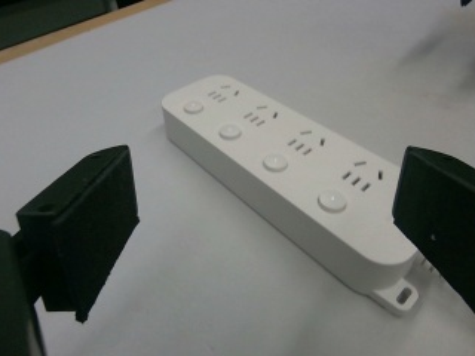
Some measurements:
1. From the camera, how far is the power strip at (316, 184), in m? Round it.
Maybe 0.18 m.
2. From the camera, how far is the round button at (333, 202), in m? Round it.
Maybe 0.17 m.
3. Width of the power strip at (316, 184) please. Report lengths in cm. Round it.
I'd put it at 7 cm.
